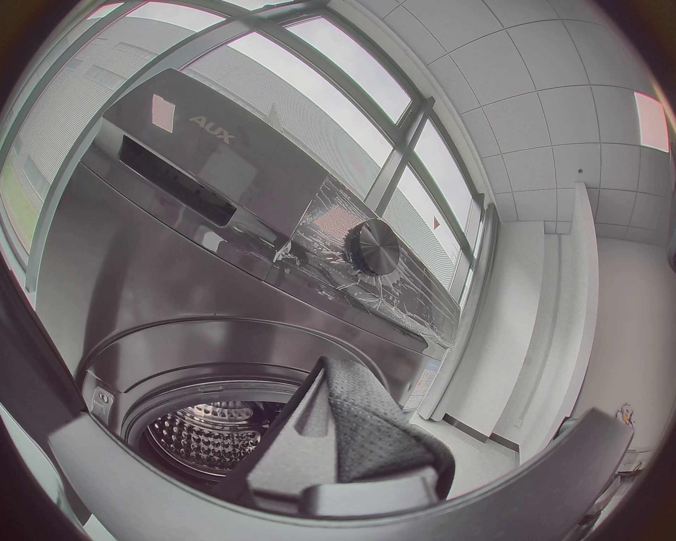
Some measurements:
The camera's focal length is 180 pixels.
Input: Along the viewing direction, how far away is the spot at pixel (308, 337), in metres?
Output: 0.17
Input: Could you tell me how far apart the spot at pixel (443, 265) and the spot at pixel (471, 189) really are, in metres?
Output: 1.20
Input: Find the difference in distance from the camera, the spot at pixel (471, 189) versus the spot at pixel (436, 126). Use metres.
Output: 0.50
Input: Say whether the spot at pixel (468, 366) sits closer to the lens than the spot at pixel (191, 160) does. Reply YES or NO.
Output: NO
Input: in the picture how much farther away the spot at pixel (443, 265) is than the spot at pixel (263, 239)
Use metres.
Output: 1.61
